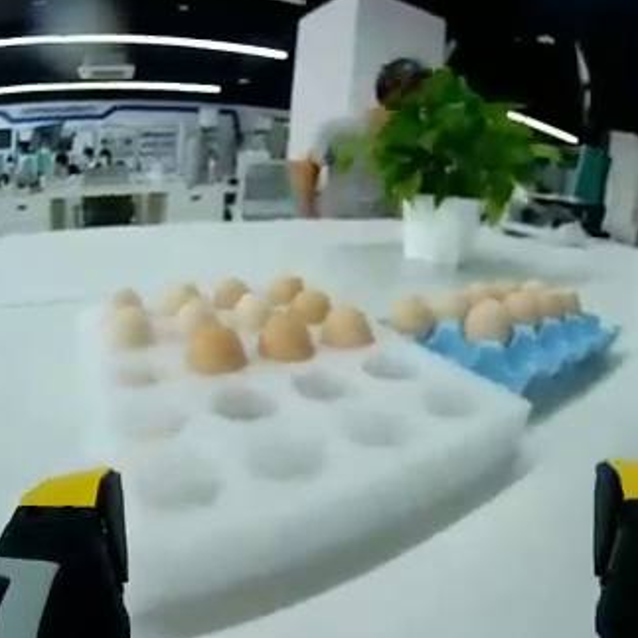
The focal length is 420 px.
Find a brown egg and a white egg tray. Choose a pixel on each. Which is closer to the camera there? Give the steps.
Brown egg: at (283, 338), depth ≈ 27.7 cm
White egg tray: at (261, 467), depth ≈ 17.2 cm
Depths: 17.2 < 27.7
Closer: white egg tray
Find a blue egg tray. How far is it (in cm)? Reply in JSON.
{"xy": [546, 358], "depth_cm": 30.5}
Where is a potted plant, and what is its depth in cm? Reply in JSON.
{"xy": [449, 155], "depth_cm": 63.9}
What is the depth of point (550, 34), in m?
3.474
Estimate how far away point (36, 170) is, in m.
4.225
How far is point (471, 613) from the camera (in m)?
0.122
